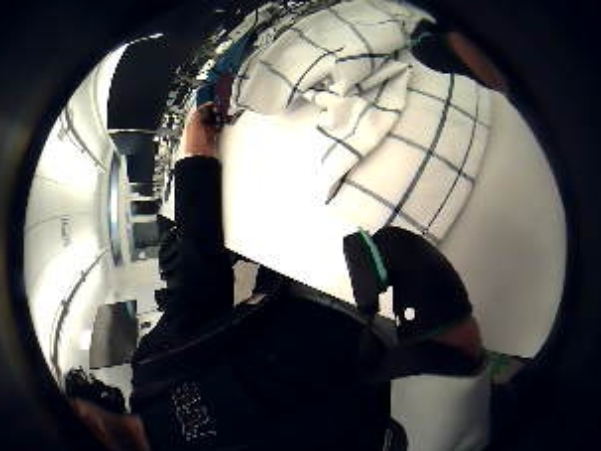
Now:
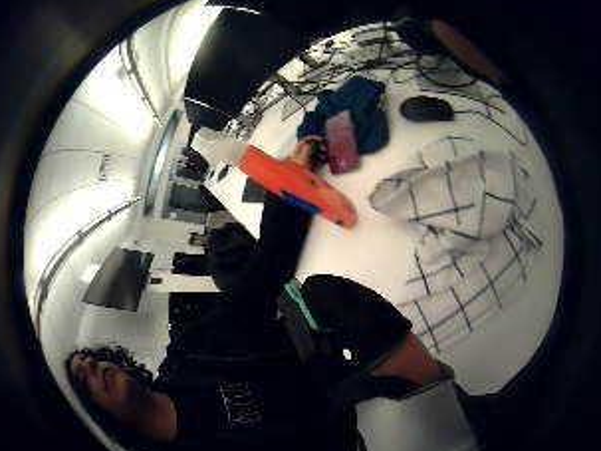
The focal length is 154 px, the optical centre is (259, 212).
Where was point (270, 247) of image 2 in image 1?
[186, 229]
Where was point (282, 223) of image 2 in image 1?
[187, 195]
